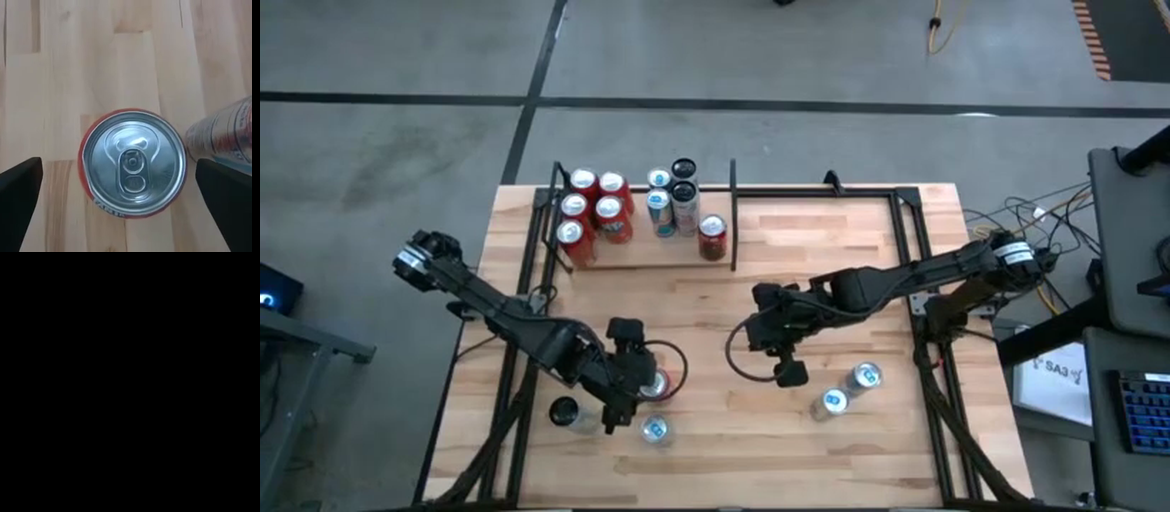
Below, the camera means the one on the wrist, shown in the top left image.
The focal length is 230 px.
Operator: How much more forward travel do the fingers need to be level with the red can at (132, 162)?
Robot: 8 millimetres
